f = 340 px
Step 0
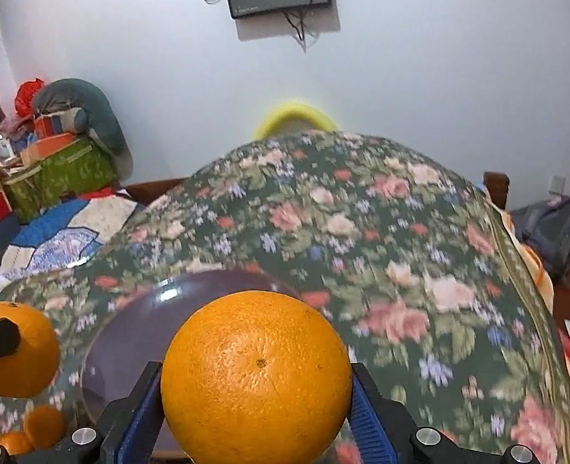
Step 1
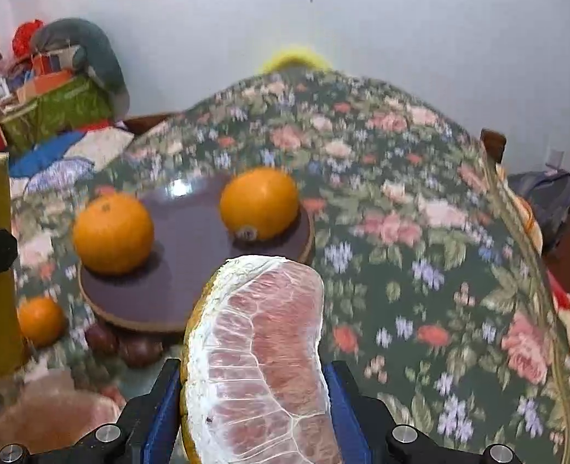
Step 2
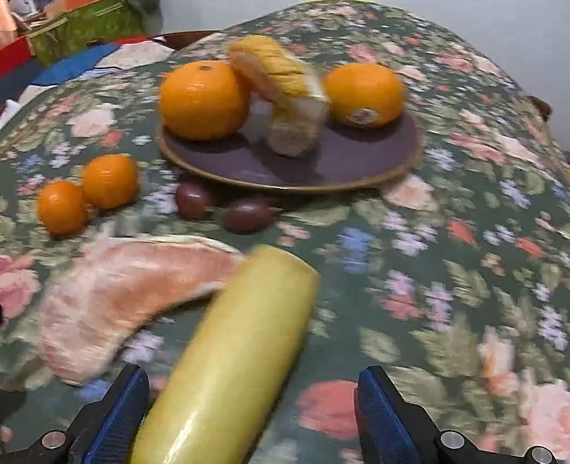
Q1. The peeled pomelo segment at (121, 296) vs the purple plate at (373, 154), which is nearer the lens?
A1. peeled pomelo segment

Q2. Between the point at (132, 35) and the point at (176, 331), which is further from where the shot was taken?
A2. point at (132, 35)

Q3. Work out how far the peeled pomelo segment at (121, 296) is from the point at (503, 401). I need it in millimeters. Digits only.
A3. 191

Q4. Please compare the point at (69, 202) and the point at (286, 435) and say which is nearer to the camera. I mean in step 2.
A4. point at (286, 435)

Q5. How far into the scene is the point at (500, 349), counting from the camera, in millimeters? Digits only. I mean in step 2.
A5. 145

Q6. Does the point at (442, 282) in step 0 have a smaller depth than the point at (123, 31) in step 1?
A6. Yes

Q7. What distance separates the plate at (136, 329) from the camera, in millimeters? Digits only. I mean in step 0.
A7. 281

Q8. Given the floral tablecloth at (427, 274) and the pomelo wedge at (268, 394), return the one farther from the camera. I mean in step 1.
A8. floral tablecloth

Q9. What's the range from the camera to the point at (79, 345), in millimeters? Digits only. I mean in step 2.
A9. 116

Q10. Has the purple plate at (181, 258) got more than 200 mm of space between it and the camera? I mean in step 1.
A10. Yes

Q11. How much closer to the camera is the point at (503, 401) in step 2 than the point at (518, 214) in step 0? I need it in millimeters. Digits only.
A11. 993

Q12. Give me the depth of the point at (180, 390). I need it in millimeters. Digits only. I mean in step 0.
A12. 86

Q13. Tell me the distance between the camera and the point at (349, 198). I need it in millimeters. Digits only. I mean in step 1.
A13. 342

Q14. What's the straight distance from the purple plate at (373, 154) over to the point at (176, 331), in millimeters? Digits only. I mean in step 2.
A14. 170

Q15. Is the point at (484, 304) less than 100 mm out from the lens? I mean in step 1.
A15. No

